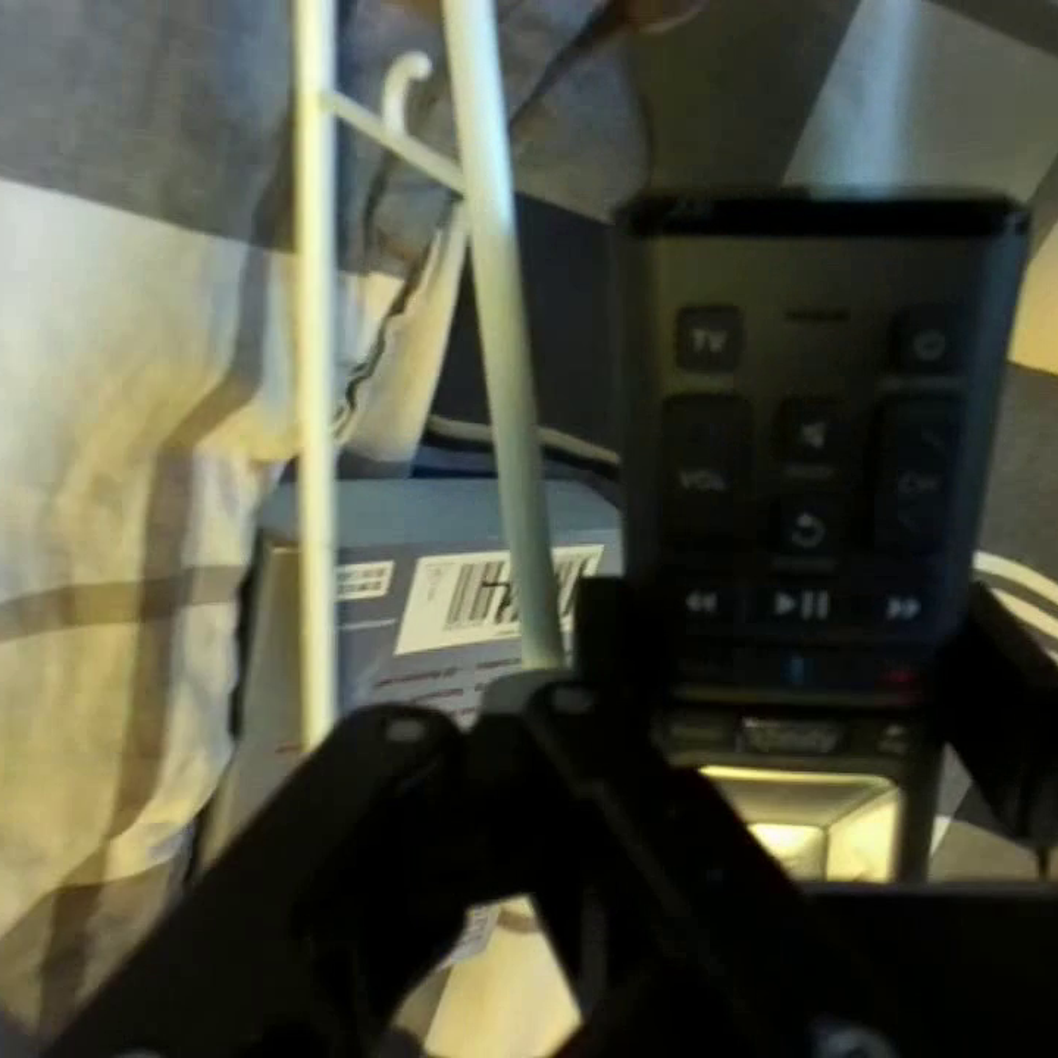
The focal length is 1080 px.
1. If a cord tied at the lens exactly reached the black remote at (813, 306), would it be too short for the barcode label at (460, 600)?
Yes.
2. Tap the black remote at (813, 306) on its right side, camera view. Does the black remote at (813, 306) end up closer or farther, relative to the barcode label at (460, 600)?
Closer.
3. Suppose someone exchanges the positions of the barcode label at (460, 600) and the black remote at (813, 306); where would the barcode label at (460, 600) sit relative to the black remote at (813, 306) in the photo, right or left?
Right.
